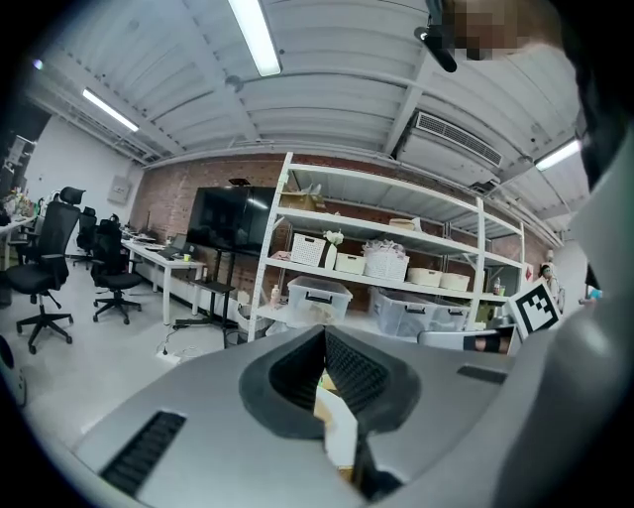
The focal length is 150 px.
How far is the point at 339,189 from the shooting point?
1495 mm

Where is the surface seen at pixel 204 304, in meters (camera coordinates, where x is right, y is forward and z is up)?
(-1.630, 1.760, -0.715)

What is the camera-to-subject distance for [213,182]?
1.978m

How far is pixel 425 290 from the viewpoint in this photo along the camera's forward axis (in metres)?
1.084

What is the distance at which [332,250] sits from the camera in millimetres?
1172

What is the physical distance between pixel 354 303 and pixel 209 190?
220.3 cm

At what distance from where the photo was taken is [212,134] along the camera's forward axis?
1894 mm

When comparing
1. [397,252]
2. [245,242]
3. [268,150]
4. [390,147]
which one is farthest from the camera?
[268,150]

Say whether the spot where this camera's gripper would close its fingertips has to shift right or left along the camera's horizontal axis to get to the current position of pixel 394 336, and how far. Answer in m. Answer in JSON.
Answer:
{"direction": "right", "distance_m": 0.572}

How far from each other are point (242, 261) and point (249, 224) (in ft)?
2.131

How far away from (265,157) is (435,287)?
2670 millimetres

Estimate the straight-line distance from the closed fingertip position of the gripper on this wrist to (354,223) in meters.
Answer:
1.089

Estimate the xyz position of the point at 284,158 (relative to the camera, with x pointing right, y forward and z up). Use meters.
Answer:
(-0.508, 1.940, 1.394)

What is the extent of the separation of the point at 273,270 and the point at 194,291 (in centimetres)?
118.5

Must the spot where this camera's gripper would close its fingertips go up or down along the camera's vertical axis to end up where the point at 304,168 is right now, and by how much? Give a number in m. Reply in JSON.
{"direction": "up", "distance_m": 0.799}

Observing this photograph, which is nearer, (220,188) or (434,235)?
(220,188)

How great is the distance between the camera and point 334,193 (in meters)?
1.639

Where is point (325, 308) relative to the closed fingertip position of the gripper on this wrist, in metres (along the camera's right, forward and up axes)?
(0.030, 0.832, -0.301)

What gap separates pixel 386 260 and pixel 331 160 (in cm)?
160.4

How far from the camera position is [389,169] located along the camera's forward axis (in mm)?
1823

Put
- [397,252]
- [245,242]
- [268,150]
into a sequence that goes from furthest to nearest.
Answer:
[268,150] > [245,242] > [397,252]

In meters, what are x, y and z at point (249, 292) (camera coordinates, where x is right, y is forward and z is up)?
(-0.907, 1.793, -0.496)

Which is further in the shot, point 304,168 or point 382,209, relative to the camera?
point 382,209

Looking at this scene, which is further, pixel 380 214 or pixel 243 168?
pixel 243 168

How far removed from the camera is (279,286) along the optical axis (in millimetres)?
1690

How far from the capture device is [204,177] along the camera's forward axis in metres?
2.006

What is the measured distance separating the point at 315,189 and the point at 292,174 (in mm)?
314
